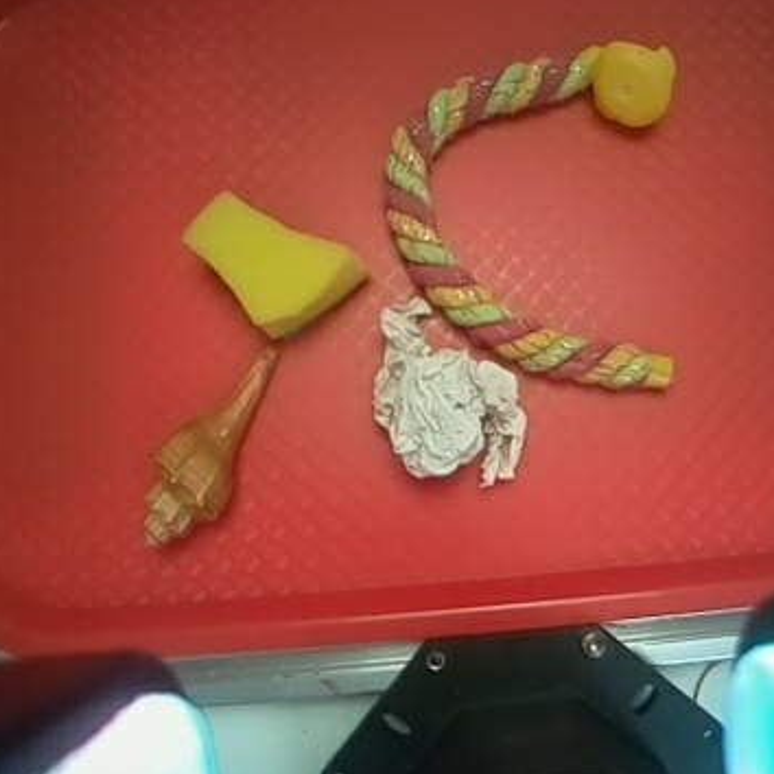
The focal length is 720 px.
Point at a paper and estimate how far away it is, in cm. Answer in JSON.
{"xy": [447, 405], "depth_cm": 24.3}
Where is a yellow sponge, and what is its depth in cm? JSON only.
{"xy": [285, 274], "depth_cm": 25.7}
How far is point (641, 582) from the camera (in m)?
0.273
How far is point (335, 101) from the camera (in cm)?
29.3
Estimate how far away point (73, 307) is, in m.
0.284
